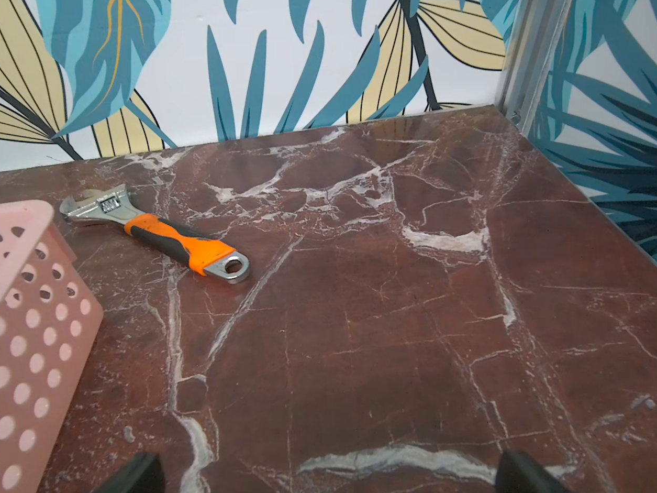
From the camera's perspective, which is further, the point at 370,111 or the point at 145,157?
the point at 370,111

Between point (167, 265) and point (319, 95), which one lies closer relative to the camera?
point (167, 265)

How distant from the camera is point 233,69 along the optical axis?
39.7cm

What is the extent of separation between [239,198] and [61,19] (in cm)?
23.8

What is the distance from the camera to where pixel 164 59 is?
38.1 centimetres

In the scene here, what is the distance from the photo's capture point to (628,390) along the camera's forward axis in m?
0.187

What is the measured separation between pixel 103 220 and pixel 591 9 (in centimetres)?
48.3

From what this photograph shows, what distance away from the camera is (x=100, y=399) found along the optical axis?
0.656 ft

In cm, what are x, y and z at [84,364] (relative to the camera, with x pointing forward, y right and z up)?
(21.1, -15.0, -6.7)

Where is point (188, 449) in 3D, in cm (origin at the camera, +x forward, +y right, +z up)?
(17.9, -7.3, -9.9)

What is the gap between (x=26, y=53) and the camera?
358mm

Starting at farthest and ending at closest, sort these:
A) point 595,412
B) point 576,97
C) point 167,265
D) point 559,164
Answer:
1. point 559,164
2. point 576,97
3. point 167,265
4. point 595,412

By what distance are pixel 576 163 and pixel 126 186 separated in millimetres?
469

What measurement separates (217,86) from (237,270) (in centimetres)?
24.1

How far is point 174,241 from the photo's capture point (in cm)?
27.1

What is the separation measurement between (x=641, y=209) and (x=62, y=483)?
462 millimetres

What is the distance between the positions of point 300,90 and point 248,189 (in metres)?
0.153

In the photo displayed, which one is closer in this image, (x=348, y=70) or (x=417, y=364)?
(x=417, y=364)

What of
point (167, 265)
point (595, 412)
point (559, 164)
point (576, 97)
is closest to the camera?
point (595, 412)

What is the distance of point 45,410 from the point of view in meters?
0.175

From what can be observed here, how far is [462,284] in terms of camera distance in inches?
9.57

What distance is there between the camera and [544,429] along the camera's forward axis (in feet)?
0.577

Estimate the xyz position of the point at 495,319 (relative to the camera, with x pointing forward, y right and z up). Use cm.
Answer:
(22.2, 10.6, -4.4)
